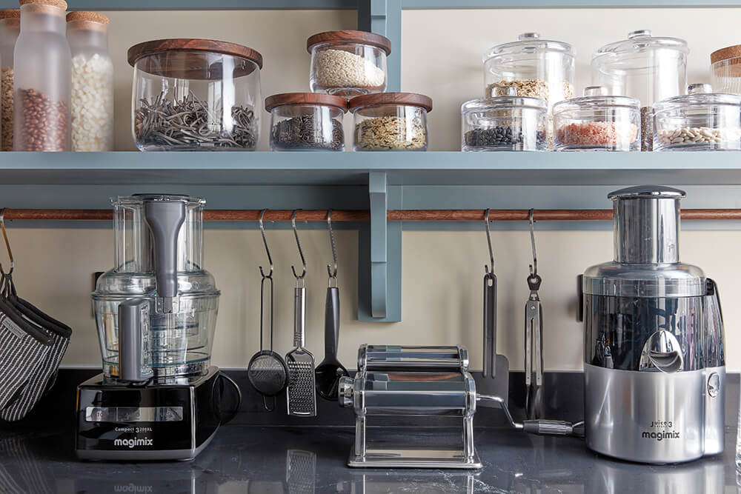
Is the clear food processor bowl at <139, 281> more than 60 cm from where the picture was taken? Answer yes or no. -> yes
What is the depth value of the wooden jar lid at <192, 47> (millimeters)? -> 1503 mm
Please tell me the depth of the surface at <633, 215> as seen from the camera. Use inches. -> 59.6 in
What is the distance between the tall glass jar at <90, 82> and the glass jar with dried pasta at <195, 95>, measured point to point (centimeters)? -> 18.6 cm
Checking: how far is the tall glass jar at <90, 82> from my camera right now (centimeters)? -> 158.4 cm
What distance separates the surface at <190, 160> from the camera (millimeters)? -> 1502 mm
